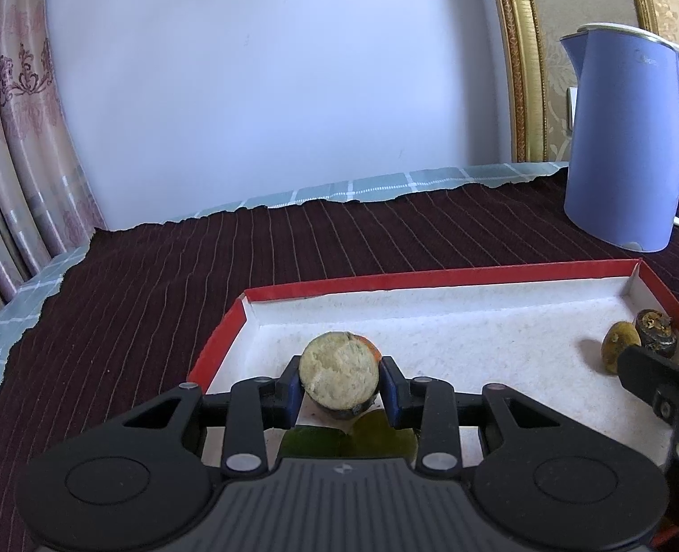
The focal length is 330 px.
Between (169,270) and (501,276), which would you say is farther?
(169,270)

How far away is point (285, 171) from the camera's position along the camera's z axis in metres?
0.789

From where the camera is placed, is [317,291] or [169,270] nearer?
[317,291]

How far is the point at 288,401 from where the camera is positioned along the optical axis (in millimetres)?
103

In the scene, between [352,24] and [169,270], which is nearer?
[169,270]

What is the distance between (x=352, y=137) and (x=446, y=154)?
0.217 metres

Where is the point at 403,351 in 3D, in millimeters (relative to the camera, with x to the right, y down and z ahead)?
(41, 49, 212)

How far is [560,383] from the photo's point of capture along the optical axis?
0.530 ft

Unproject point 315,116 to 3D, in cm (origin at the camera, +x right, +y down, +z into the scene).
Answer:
(-5.6, -36.3, 70.3)

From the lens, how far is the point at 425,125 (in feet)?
2.219

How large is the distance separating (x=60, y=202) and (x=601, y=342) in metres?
1.307

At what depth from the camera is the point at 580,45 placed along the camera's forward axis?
21.1 cm

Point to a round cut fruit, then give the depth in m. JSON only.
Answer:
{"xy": [339, 373], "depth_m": 0.127}

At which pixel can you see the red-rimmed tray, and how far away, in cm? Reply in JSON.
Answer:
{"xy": [435, 277], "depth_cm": 22.1}

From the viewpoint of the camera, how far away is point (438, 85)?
617 millimetres

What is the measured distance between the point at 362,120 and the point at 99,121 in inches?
31.14

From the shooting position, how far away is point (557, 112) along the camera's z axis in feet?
1.652

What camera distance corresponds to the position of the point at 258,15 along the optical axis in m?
0.571

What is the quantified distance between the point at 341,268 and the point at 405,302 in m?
0.097
